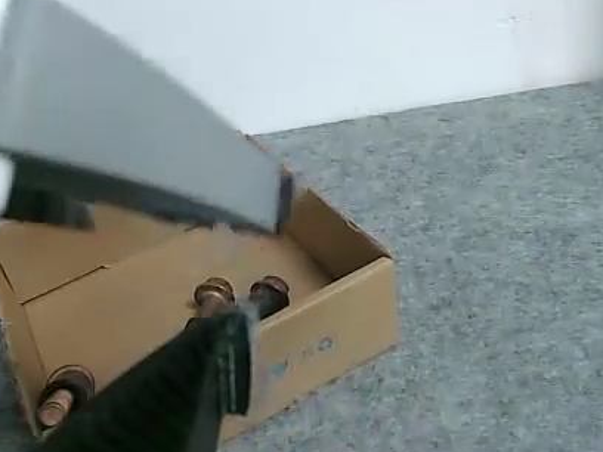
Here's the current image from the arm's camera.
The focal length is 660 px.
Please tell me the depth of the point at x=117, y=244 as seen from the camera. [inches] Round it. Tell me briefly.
Depth: 15 inches.
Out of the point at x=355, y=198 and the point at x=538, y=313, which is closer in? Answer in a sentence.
It's the point at x=538, y=313.
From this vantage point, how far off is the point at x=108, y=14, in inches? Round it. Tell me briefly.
Roughly 17 inches.
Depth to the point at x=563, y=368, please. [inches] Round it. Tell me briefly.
Estimated at 11 inches.
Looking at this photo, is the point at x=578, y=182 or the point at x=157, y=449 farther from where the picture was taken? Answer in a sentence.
That would be the point at x=578, y=182.
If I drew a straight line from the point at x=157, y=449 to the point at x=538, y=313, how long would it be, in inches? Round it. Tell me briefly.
Roughly 10 inches in a straight line.
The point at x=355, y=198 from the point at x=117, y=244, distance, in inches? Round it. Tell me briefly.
Roughly 6 inches.
